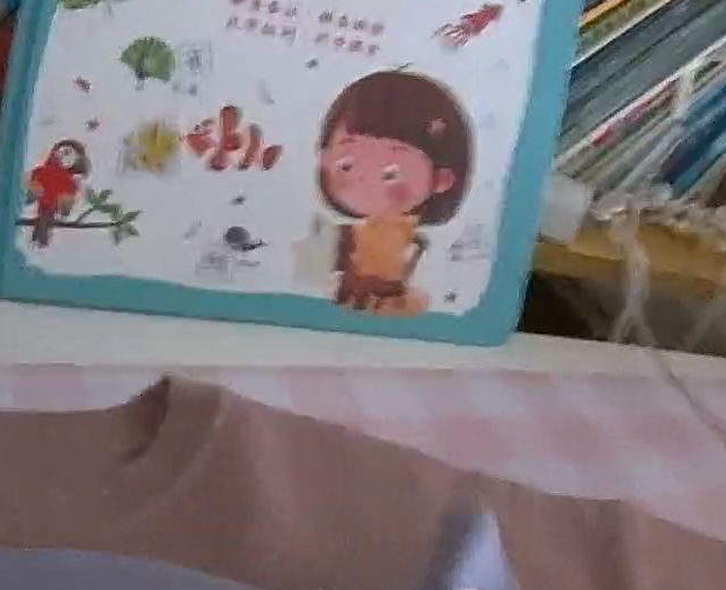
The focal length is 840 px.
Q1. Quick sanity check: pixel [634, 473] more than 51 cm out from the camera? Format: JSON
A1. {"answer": false}

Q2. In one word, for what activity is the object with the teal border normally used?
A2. Reading

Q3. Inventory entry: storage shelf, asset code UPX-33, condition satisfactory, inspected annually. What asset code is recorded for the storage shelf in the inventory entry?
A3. Asset code UPX-33

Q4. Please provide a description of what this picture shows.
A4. The picture shows a brown garment on a pink and white checked cloth, with an illustrated teal-bordered book standing behind it and more books at the upper right.

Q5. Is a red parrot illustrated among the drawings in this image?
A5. Yes, a red parrot is illustrated on a branch.

